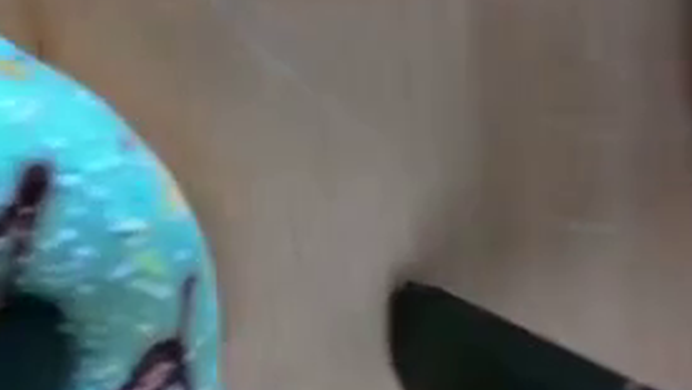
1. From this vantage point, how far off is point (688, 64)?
About 9.4 centimetres from the camera.
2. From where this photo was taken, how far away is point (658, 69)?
About 9.4 centimetres from the camera.
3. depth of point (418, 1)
That's 9.0 centimetres.
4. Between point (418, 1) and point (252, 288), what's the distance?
4.1 centimetres
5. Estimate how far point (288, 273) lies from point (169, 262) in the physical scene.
Somewhere around 2.0 centimetres.
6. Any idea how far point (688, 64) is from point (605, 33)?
About 0.9 centimetres, straight-line.
